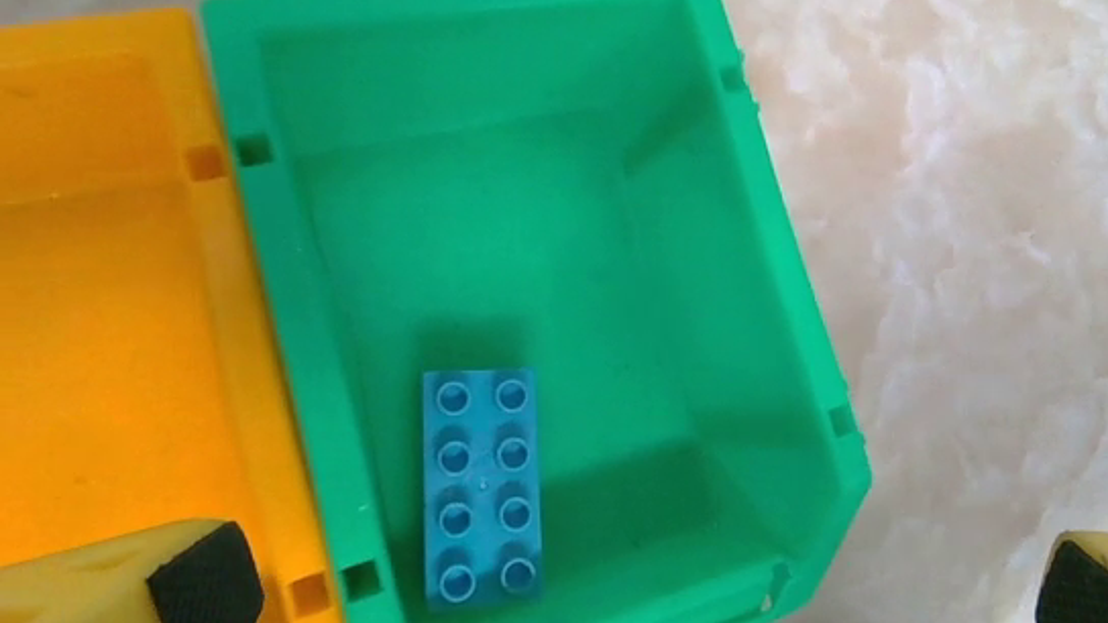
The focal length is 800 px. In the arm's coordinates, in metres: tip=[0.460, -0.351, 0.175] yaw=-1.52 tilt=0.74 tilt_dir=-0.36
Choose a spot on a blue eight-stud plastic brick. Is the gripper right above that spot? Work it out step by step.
Blue eight-stud plastic brick: at (477, 412)
Going straight down, the gripper lands at: (477, 500)
Gap right in the image ≈ -0.001 m
Gap up in the image ≈ 0.024 m
Image right, in the arm's axes = (cos(yaw), sin(yaw)) = (cos(-1.52), sin(-1.52)) = (0.051, -0.999)
Image up, in the arm's axes = (-sin(yaw), cos(yaw)) = (0.999, 0.051)
Move = gap right * image right + gap up * image up = -0.001 * (0.051, -0.999) + 0.024 * (0.999, 0.051) = (0.024, 0.002) m
Target = tip + move = (0.460, -0.351) + (0.024, 0.002) = (0.484, -0.349) m
Distance to move = sqrt(0.024^2 + 0.002^2) = 0.024 m
Lined up (within 0.02 m)? 0.024 >= 0.02, so no
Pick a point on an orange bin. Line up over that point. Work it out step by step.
Orange bin: at (143, 391)
Going straight down, the gripper lands at: (477, 500)
Gap right in the image ≈ -0.088 m
Gap up in the image ≈ 0.028 m
Image right, in the arm's axes = (cos(yaw), sin(yaw)) = (cos(-1.52), sin(-1.52)) = (0.051, -0.999)
Image up, in the arm's axes = (-sin(yaw), cos(yaw)) = (0.999, 0.051)
Move = gap right * image right + gap up * image up = -0.088 * (0.051, -0.999) + 0.028 * (0.999, 0.051) = (0.023, 0.089) m
Target = tip + move = (0.460, -0.351) + (0.023, 0.089) = (0.483, -0.262) m
Distance to move = sqrt(0.023^2 + 0.089^2) = 0.092 m
Already lined up (within 0.02 m)? 0.092 >= 0.02, so no
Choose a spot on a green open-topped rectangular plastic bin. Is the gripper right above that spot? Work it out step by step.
Green open-topped rectangular plastic bin: at (504, 167)
Going straight down, the gripper lands at: (477, 500)
Gap right in the image ≈ 0.007 m
Gap up in the image ≈ 0.103 m
Image right, in the arm's axes = (cos(yaw), sin(yaw)) = (cos(-1.52), sin(-1.52)) = (0.051, -0.999)
Image up, in the arm's axes = (-sin(yaw), cos(yaw)) = (0.999, 0.051)
Move = gap right * image right + gap up * image up = 0.007 * (0.051, -0.999) + 0.103 * (0.999, 0.051) = (0.103, -0.002) m
Target = tip + move = (0.460, -0.351) + (0.103, -0.002) = (0.563, -0.353) m
Distance to move = sqrt(0.103^2 + (-0.002)^2) = 0.103 m
Lined up (within 0.02 m)? 0.103 >= 0.02, so no
